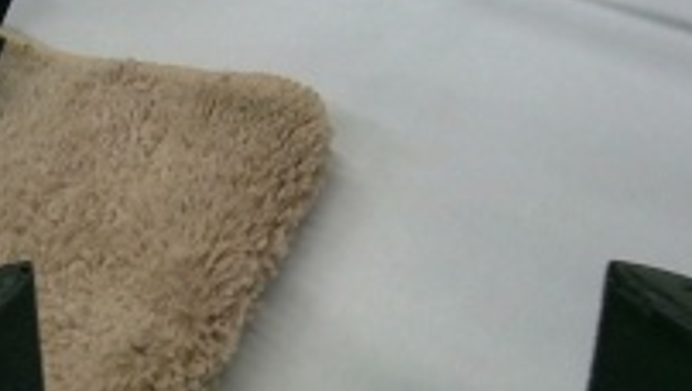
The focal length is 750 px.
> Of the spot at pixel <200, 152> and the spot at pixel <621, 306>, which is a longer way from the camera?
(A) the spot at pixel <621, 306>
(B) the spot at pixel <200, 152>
(B)
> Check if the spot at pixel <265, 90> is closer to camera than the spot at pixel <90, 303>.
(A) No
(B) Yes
(A)
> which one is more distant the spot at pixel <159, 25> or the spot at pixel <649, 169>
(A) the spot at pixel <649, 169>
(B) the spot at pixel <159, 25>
(B)
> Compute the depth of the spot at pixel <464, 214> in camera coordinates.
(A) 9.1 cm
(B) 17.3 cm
(B)
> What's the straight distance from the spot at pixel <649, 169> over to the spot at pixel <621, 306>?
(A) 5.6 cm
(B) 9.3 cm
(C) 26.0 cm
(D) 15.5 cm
(B)
